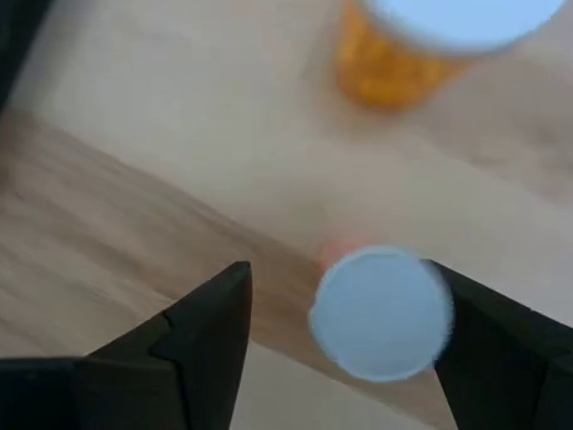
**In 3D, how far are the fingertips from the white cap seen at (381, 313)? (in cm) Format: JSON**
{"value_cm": 3.4}

